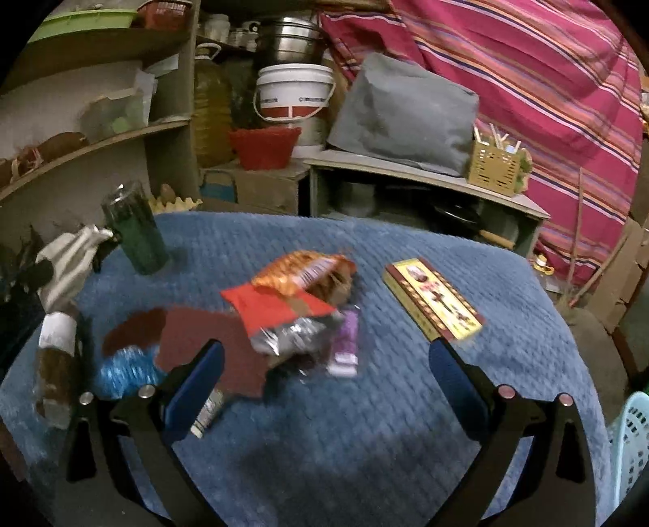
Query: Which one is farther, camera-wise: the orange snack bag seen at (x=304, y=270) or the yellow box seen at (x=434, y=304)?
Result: The yellow box.
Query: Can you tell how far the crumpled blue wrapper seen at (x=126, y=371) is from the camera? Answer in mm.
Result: Roughly 124 mm.
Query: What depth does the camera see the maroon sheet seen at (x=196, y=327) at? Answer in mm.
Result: Roughly 160 mm.
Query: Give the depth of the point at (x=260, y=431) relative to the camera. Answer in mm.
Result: Roughly 143 mm.
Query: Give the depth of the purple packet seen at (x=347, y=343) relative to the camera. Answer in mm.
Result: Roughly 204 mm.
